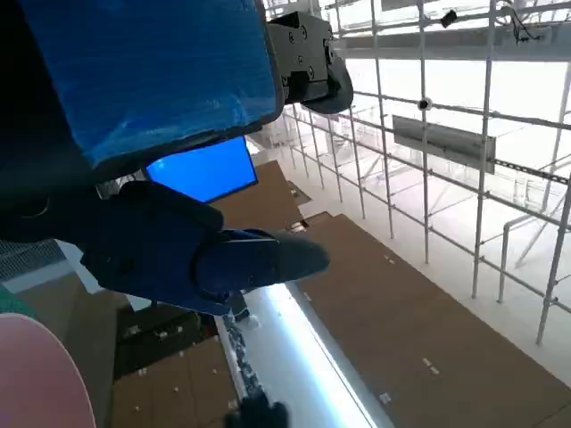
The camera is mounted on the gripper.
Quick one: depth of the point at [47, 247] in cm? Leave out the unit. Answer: 99.7
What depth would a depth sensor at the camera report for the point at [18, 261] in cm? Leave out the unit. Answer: 98.4
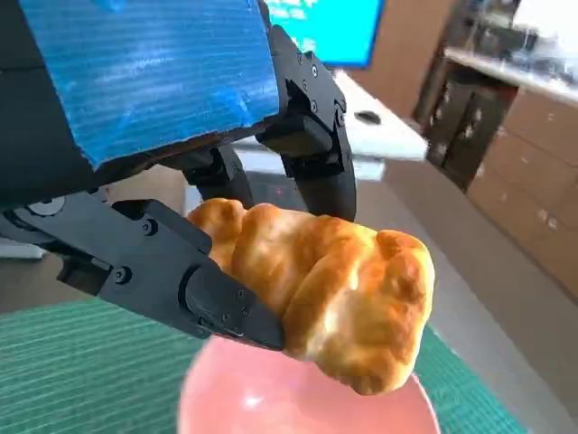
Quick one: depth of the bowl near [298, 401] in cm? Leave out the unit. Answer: 34.8
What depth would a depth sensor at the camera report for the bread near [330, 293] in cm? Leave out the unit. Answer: 13.1
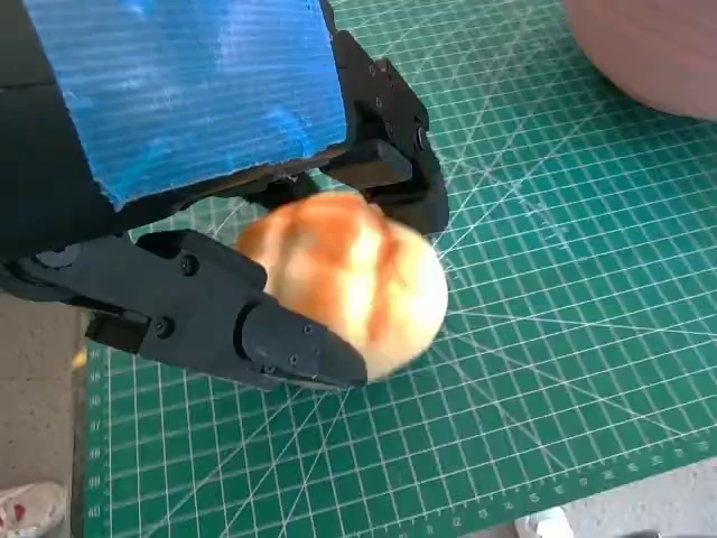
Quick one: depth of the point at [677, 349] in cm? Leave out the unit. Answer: 17.8
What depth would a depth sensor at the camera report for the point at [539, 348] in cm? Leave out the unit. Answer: 17.9
